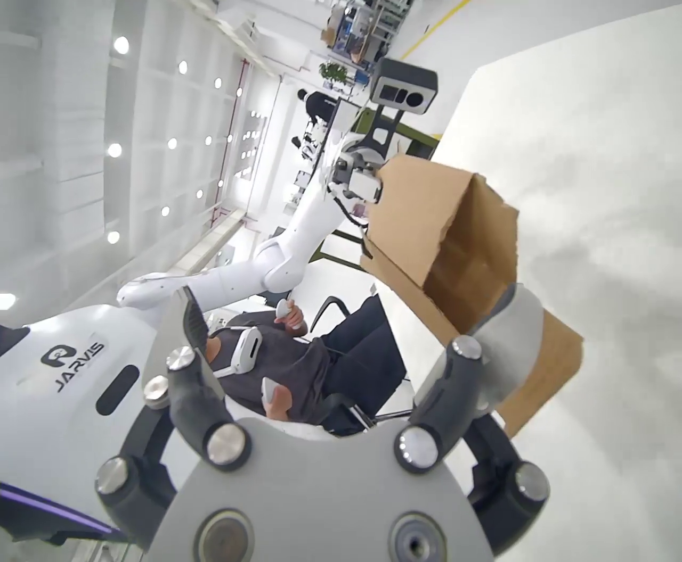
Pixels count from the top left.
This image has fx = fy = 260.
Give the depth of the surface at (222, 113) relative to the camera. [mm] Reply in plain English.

The surface at (222, 113) sits 6442 mm from the camera.

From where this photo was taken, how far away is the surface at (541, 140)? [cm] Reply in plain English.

The range from the camera to the surface at (541, 140) is 33.2 cm.

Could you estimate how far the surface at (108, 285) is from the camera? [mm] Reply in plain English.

The surface at (108, 285) lies at roughly 4654 mm from the camera.

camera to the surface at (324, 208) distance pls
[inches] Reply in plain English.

The camera sees the surface at (324, 208) at a depth of 17.6 in.

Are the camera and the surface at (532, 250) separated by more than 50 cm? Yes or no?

No.

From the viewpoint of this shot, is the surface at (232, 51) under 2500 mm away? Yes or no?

No.

